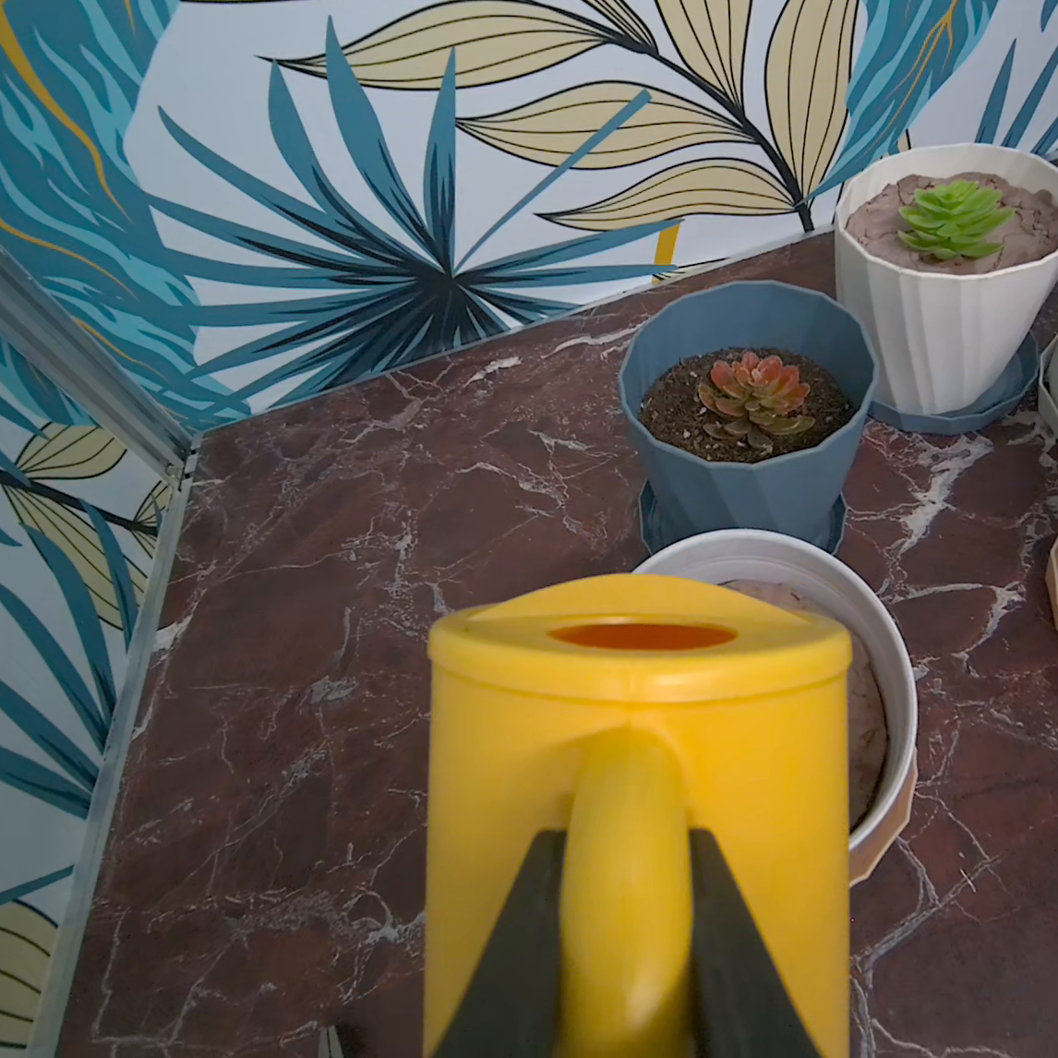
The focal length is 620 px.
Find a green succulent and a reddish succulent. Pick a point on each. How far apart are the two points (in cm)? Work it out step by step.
Green succulent: pixel (956, 213), depth ≈ 36.9 cm
Reddish succulent: pixel (760, 390), depth ≈ 34.2 cm
Difference across the image ≈ 16.1 cm
Depth difference = 36.9 - 34.2 = 2.7 cm
Total distance = sqrt(difference across the image^2 + depth difference^2) = sqrt(16.1^2 + 2.7^2) = 16.3 cm
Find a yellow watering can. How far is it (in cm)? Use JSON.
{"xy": [636, 844], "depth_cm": 7.7}
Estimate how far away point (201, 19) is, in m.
0.405
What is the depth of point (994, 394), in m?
0.433
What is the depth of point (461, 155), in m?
0.501
